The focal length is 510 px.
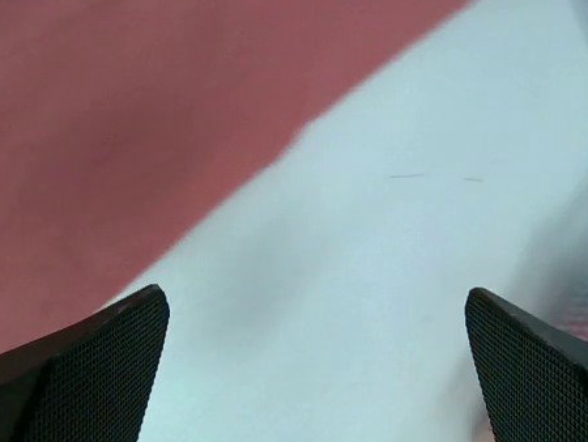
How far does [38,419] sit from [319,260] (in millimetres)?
258

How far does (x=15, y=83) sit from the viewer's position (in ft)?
0.820

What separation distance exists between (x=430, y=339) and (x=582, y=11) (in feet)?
1.060

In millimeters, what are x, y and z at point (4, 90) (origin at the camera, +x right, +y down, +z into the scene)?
(-136, -61, 248)

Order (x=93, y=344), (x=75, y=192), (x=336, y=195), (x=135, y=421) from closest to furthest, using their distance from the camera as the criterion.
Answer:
(x=93, y=344), (x=135, y=421), (x=75, y=192), (x=336, y=195)

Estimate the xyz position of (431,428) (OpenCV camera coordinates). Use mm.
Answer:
(109, 163, 392)

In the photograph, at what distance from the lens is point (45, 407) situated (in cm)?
8.7

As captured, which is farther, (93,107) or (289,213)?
(289,213)

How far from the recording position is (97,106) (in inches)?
10.54

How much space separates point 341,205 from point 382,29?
0.395 feet

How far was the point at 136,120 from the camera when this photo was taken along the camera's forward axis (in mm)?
277

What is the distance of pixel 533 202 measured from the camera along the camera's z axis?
431 millimetres

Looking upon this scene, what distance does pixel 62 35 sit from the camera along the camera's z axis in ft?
0.843

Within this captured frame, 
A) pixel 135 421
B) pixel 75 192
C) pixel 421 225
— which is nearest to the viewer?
pixel 135 421

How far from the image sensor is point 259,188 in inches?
12.35

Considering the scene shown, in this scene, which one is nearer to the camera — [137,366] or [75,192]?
[137,366]

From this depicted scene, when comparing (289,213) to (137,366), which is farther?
(289,213)

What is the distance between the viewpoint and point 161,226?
287 mm

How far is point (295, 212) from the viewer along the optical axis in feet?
1.069

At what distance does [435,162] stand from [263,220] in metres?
0.145

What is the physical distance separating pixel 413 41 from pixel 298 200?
0.140 metres

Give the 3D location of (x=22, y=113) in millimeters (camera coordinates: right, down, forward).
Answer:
(-130, -52, 252)

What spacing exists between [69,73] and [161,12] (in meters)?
0.058
